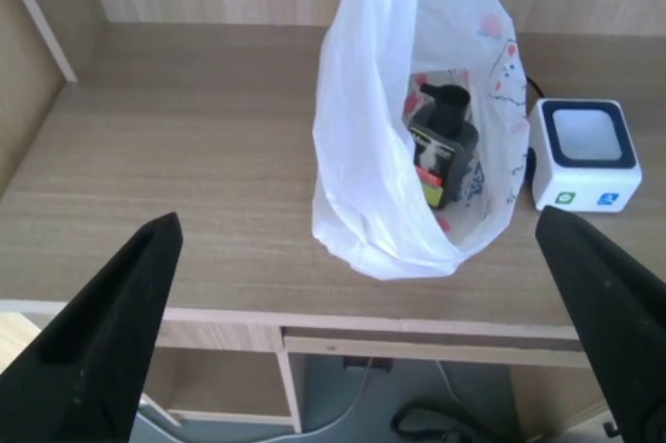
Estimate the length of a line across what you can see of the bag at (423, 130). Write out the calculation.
Physical size ≈ 21.0 cm
Edge pixels: (313, 130), (527, 130)
Apparent size = 527 - 313 = 214 px
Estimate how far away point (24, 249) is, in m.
0.462
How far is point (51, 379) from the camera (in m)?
0.076
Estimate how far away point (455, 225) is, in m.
0.466
